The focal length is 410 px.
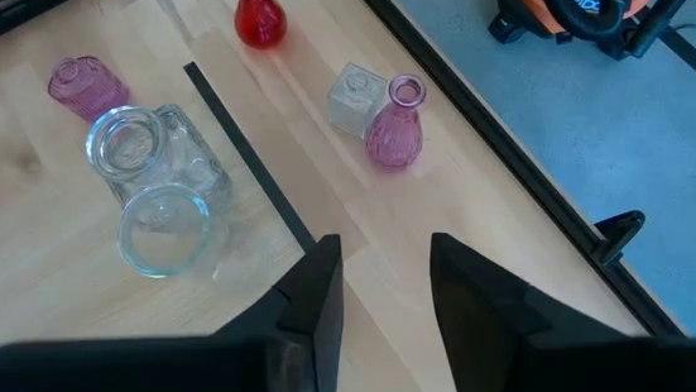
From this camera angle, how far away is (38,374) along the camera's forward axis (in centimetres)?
3.7

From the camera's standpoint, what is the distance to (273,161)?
1.701ft

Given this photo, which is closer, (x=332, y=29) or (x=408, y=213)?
(x=408, y=213)

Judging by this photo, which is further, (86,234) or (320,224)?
(320,224)

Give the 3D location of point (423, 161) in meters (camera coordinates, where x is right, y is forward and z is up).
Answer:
(0.095, 0.517, 0.044)

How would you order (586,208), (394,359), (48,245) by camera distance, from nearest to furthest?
(48,245)
(394,359)
(586,208)

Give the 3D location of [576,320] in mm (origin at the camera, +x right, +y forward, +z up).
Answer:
(35, 63, -19)

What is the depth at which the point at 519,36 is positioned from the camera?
4.828 feet

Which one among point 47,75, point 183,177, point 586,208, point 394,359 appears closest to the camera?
point 183,177

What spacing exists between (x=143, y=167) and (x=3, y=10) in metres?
0.525

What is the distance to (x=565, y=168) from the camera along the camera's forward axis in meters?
1.373

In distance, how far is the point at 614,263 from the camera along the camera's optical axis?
46.5 cm

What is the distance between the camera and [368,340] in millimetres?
462

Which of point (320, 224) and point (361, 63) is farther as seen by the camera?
point (361, 63)

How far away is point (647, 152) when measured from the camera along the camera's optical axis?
4.559ft

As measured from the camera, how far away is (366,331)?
46.5 cm

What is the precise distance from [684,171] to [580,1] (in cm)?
69.3

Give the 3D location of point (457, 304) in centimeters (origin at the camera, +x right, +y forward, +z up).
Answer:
(2.2, 8.2, -2.1)

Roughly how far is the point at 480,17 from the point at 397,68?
1.168m

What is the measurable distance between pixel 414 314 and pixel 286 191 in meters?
0.210

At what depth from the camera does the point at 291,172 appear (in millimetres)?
514

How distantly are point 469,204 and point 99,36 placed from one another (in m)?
0.552

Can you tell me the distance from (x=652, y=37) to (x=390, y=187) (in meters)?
1.150
